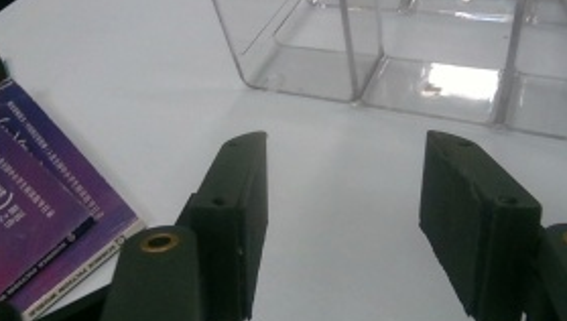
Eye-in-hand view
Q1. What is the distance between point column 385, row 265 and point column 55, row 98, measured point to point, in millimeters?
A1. 272 mm

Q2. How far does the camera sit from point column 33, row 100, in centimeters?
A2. 31.8 cm

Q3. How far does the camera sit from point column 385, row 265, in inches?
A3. 7.6 in

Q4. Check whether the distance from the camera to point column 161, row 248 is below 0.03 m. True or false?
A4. False

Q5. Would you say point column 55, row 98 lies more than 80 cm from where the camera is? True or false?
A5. False

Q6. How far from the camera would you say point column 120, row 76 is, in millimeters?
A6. 336 mm

